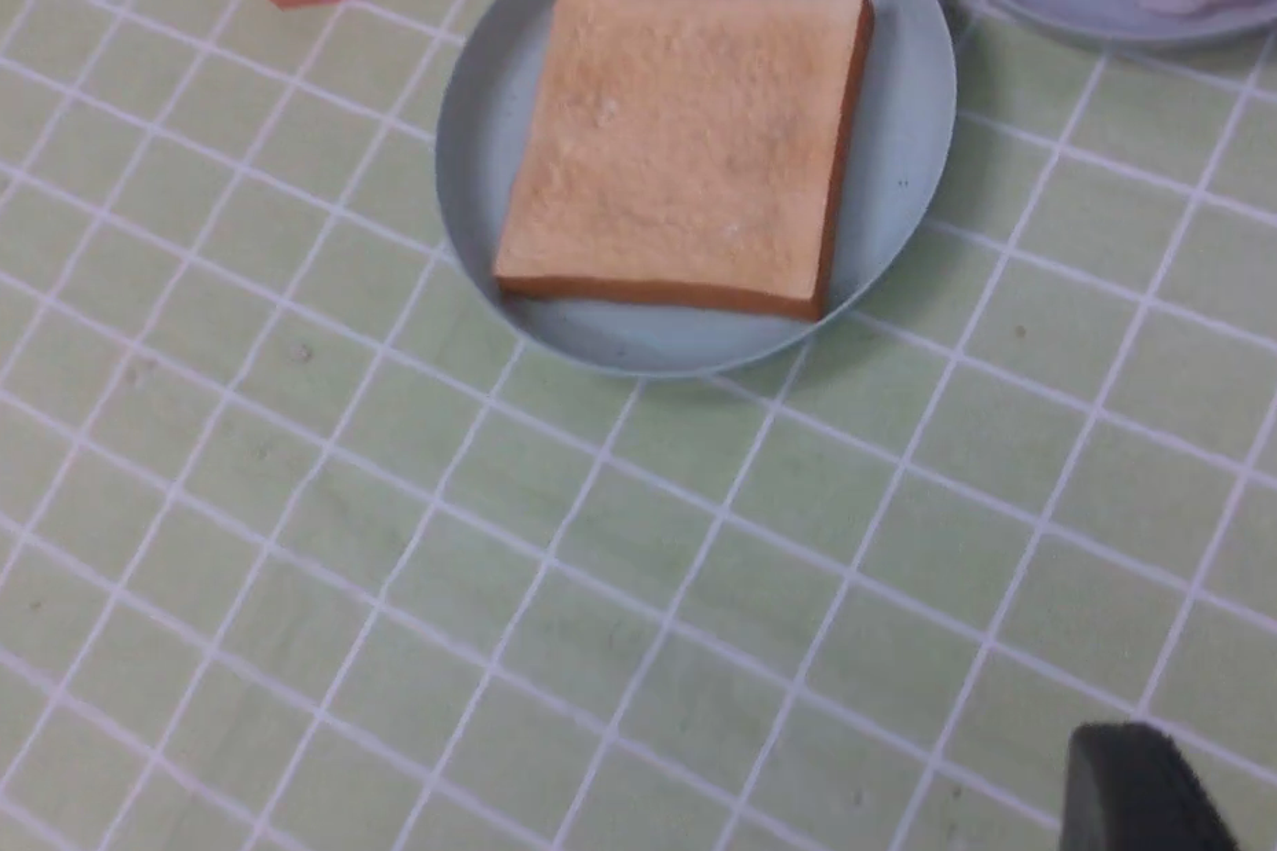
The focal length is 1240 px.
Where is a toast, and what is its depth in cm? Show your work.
Pixel: (682, 162)
Edges: (529, 134), (844, 160)
Apparent size = √((844 - 529)² + (160 - 134)²) = 316 px
Physical size ≈ 11.4 cm
Depth = focal length × physical size / apparent size = 1240 × 11.4 / 316 = 44.7 cm
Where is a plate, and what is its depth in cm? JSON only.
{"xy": [657, 341], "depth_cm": 43.2}
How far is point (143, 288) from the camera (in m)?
0.487
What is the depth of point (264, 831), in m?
0.418
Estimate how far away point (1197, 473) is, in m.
0.384
